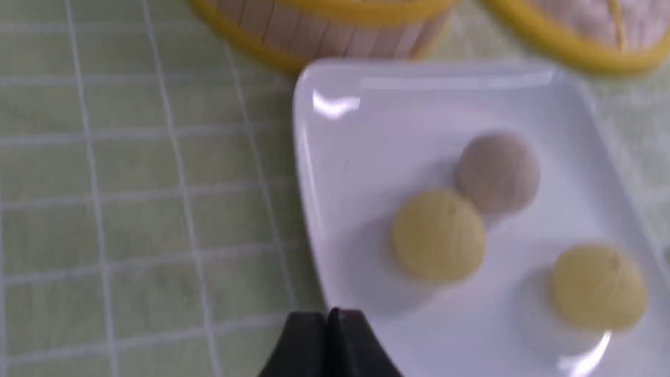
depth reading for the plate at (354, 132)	43.6 cm.
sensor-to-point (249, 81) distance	43.6 cm.
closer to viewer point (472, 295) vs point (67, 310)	Point (67, 310).
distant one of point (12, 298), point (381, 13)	Point (381, 13).
